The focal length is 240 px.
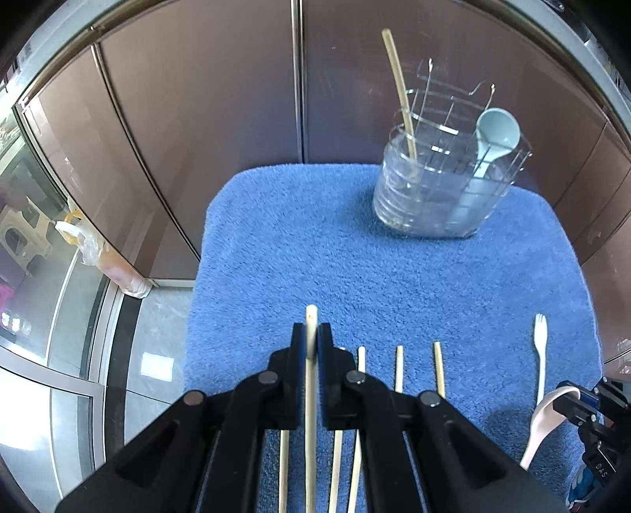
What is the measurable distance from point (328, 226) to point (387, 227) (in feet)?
0.21

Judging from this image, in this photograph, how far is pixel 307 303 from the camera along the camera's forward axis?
0.694 ft

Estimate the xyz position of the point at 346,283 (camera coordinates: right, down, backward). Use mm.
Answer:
(31, 17, -221)

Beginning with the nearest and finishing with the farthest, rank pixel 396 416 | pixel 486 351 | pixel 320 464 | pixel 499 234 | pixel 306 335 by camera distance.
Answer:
1. pixel 396 416
2. pixel 306 335
3. pixel 320 464
4. pixel 486 351
5. pixel 499 234

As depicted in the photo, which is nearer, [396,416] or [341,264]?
[396,416]

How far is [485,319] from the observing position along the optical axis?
0.646ft

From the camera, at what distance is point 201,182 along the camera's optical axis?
34.1 centimetres

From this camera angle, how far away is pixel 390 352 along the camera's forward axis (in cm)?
18.8

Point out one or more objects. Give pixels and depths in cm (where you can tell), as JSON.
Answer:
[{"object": "white fork", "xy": [540, 351]}, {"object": "blue towel", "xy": [316, 245], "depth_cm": 24.2}, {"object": "wire holder", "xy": [446, 186]}, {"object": "pale blue spoon", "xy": [495, 134], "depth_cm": 16.2}]

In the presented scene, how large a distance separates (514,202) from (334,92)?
1.064ft

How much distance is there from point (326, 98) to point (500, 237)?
0.28 m

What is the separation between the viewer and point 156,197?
358 mm

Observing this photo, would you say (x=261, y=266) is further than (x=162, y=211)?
No

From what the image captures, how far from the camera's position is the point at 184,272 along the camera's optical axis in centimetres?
60.4

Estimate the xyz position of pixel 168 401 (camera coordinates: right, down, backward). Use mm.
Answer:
(-431, 407, -549)

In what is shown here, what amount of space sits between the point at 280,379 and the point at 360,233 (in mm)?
197

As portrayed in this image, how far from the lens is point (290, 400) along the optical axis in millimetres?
69

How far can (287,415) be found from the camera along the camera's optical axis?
64mm
